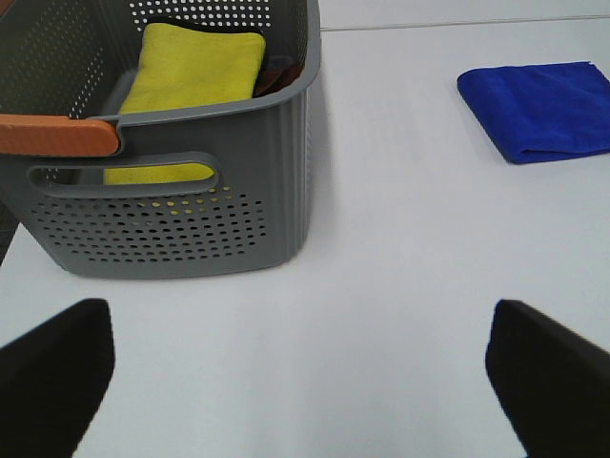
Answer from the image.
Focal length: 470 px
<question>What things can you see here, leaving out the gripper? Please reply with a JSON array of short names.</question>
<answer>["grey plastic basket", "yellow folded cloth", "dark cloth in the basket", "blue folded cloth", "orange basket handle", "white tabletop"]</answer>
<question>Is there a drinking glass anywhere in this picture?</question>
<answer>No</answer>
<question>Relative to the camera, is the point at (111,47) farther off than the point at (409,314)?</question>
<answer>yes</answer>
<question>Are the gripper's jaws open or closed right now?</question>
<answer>Open</answer>
